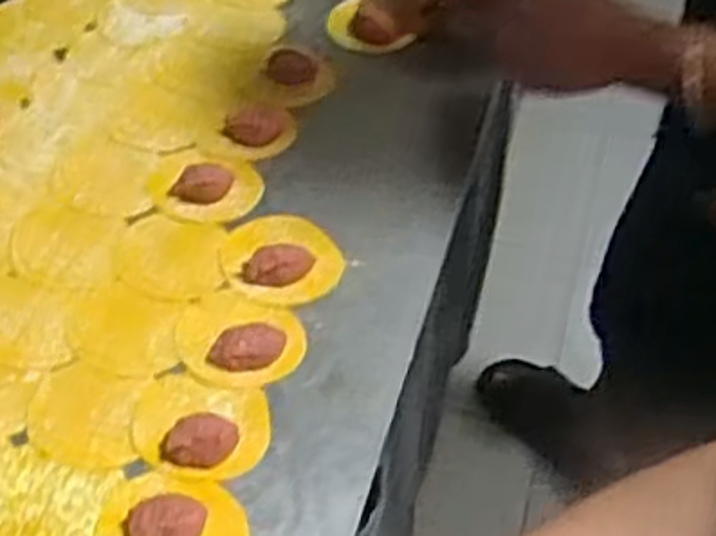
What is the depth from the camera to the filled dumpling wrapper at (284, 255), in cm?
72.8
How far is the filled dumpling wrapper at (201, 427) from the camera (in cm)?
63.5
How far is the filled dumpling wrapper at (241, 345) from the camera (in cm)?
68.5
